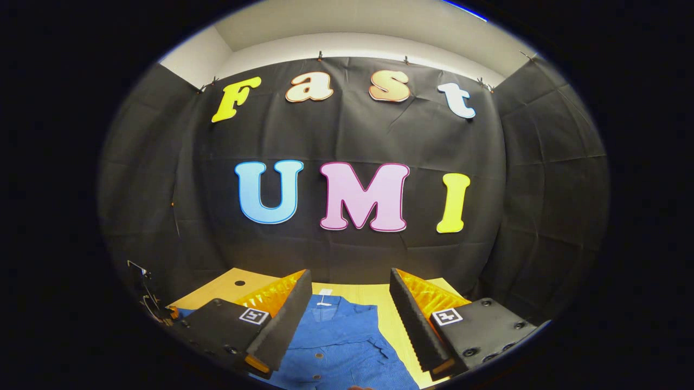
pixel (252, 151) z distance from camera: 70.1 cm
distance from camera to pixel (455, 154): 69.1 cm
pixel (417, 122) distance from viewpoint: 68.4 cm
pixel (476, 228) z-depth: 72.2 cm
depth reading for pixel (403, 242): 73.7 cm
